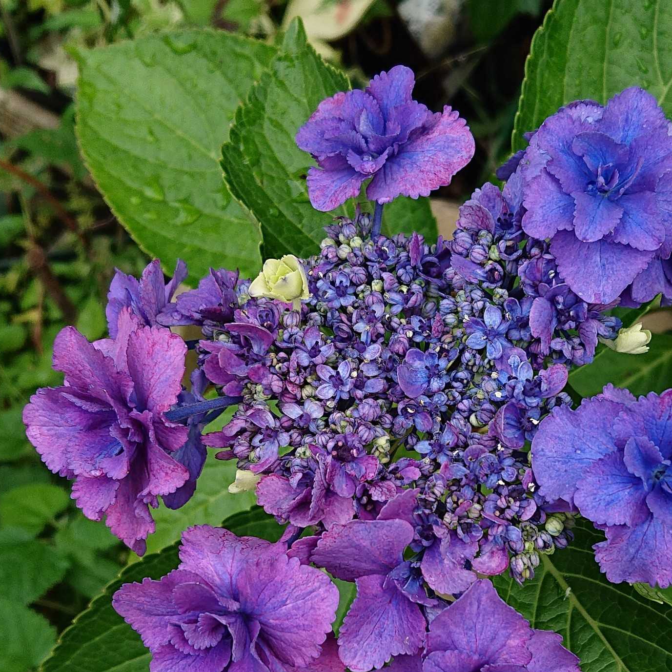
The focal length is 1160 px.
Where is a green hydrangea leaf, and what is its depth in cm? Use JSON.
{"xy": [171, 142], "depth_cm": 29.4}
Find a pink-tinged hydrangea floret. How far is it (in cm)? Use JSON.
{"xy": [671, 476], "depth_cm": 18.9}
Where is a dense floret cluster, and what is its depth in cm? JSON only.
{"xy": [417, 433], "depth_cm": 21.9}
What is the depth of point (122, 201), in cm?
29.1
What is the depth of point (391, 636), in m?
0.20
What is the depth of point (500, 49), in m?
0.40
